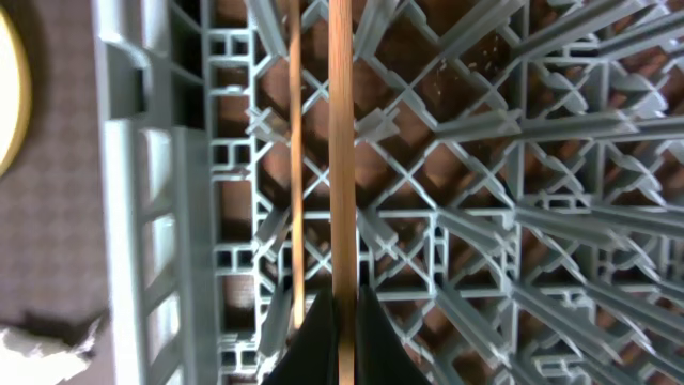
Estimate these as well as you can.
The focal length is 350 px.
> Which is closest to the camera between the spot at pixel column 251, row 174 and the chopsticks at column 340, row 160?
The chopsticks at column 340, row 160.
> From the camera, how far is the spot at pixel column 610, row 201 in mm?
Roughly 234 millimeters.
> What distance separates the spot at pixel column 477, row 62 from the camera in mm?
Roughly 228 millimeters.
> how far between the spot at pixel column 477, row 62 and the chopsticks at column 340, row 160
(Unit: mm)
Roughly 186 millimeters.
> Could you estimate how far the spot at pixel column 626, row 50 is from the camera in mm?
Roughly 210 millimeters.
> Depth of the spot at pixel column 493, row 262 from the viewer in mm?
Roughly 226 millimeters.
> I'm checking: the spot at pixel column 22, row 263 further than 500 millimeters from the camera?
No.
